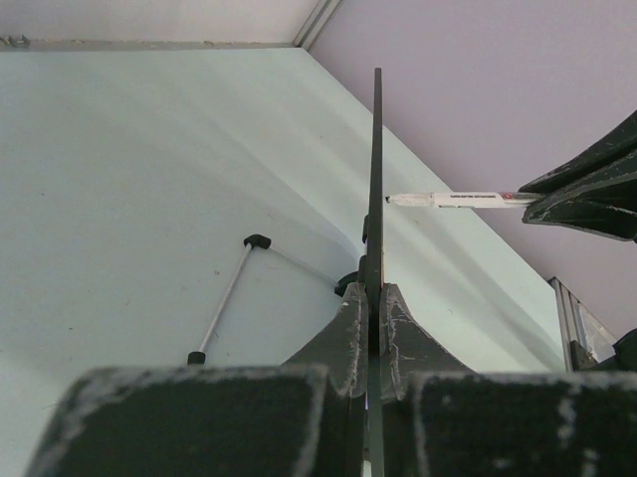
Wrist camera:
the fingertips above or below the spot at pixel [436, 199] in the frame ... below
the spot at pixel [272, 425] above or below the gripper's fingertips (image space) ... below
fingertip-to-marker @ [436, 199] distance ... 14.3 centimetres
